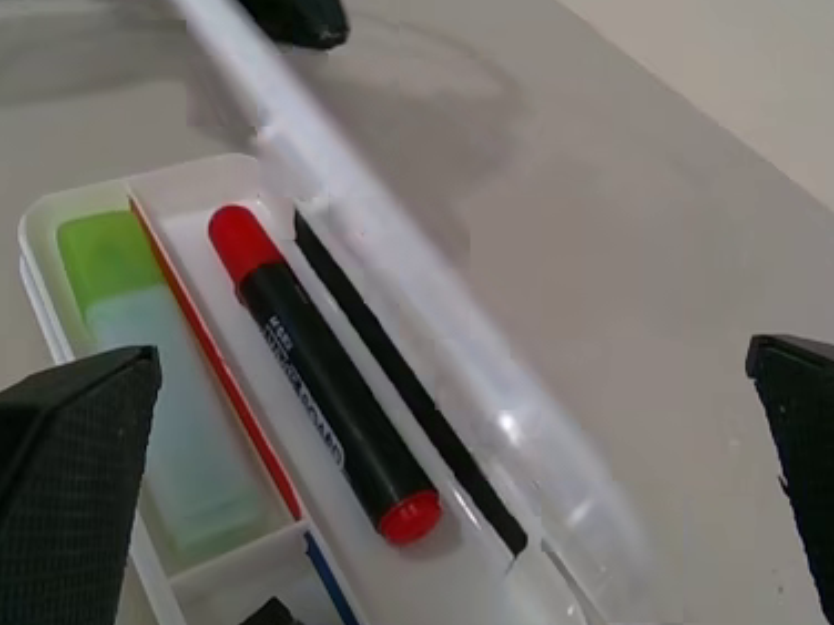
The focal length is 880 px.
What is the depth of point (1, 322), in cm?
27.4
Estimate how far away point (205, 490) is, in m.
0.24
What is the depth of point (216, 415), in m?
0.26
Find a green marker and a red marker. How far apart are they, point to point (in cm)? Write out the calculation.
Green marker: pixel (200, 475), depth ≈ 24.5 cm
Red marker: pixel (391, 486), depth ≈ 22.9 cm
Gap in the image plane ≈ 5.3 cm
Depth gap = 24.5 − 22.9 = 1.6 cm
Straight-line distance = √(gap in the image plane² + depth gap²) = √(5.3² + 1.6²) = 5.5 cm
